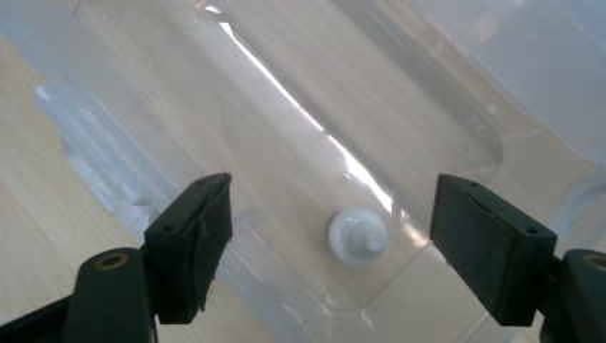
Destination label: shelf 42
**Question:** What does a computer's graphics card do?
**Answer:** It processes and produces the images that are shown on the screen.

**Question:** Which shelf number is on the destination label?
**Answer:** Shelf 42

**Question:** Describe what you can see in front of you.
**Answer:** I'm looking down into a clear plastic container resting on a light wood-grain surface. A small white, rounded piece with a raised middle sits inside it, and my two dark gripper fingers are on either side of the view.

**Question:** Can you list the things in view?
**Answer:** Gripper fingers, a clear plastic container, a small knob-like object, a wood-grain surface

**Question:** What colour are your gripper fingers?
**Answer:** My gripper fingers are black.

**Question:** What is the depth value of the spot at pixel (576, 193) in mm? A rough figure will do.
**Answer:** 222 mm

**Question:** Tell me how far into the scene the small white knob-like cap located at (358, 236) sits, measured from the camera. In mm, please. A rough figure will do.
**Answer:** 217 mm

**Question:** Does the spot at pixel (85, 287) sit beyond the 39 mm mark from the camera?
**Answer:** yes

